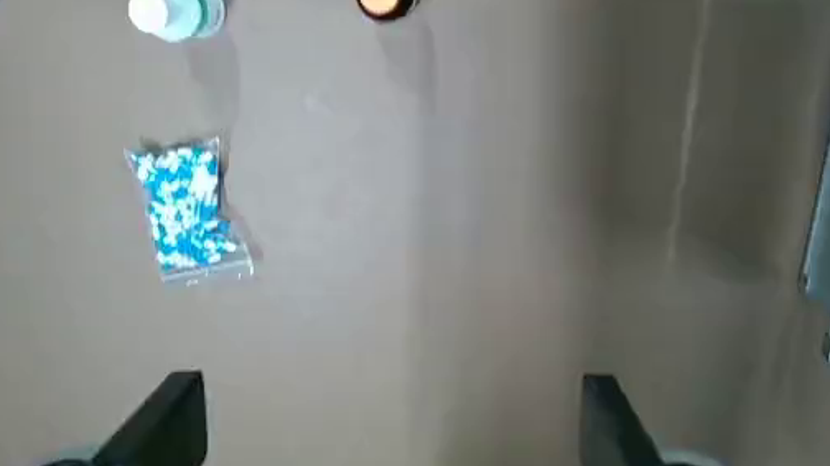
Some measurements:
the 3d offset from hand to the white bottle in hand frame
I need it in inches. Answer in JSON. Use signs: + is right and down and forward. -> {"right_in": -7.4, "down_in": -5.2, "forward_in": 13.1}
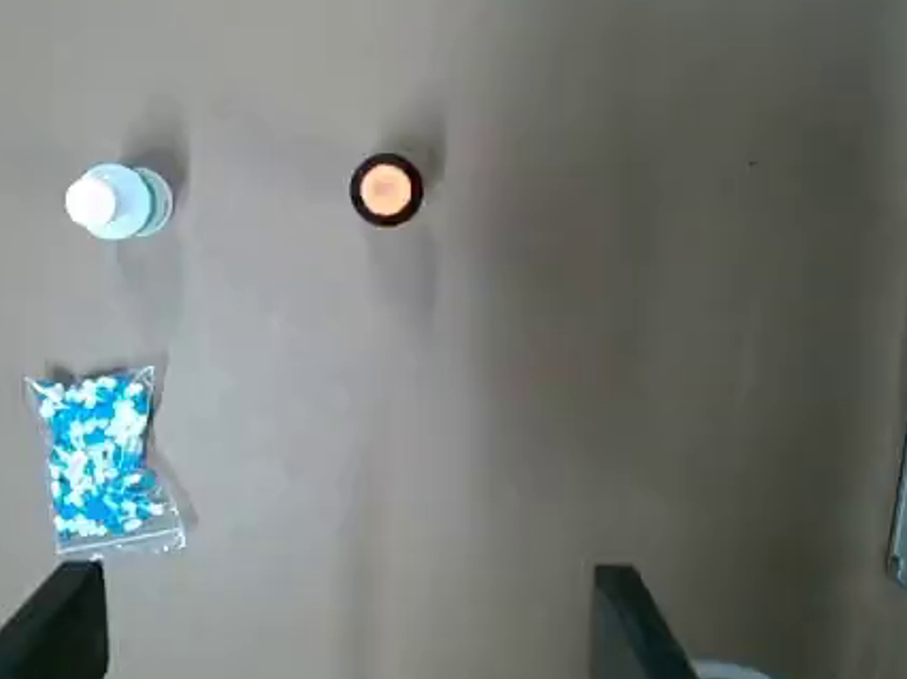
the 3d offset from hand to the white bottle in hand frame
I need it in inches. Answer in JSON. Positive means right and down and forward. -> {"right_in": -6.3, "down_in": -2.8, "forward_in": 13.0}
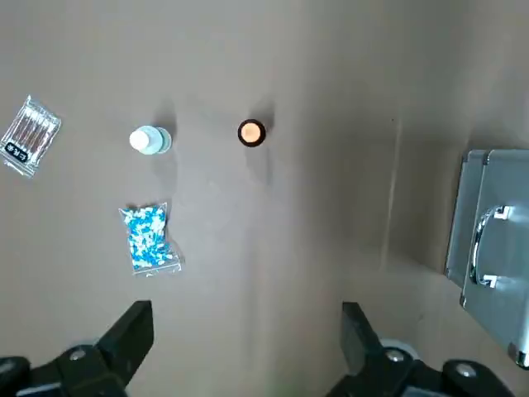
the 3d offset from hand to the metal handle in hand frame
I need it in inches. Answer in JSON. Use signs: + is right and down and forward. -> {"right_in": 11.9, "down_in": -0.3, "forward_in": 10.2}
